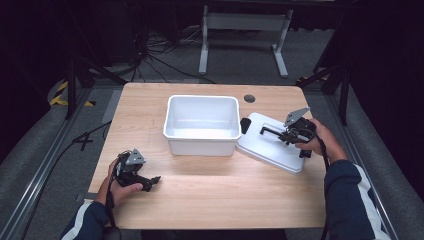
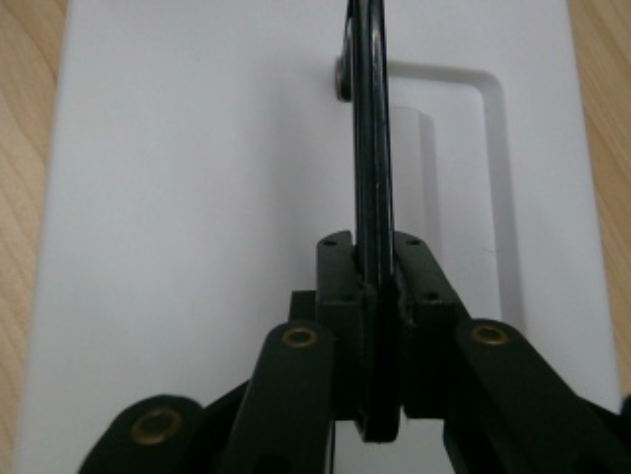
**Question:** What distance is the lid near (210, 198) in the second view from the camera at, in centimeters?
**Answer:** 12.5 cm or so.

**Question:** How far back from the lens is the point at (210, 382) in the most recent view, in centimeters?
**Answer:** The camera is 10.3 cm from the point at (210, 382) in the most recent view.

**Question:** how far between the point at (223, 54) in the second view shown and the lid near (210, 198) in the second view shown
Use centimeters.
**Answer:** Somewhere around 4.6 cm.

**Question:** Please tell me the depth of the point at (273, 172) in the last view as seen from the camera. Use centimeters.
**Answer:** About 13.1 cm from the camera.

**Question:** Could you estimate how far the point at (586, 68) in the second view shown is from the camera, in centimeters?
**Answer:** About 18.9 cm from the camera.

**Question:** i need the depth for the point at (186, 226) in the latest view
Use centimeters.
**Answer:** 12.3 cm from the camera.

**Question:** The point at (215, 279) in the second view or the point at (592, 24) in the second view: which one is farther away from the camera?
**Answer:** I think the point at (592, 24) in the second view.

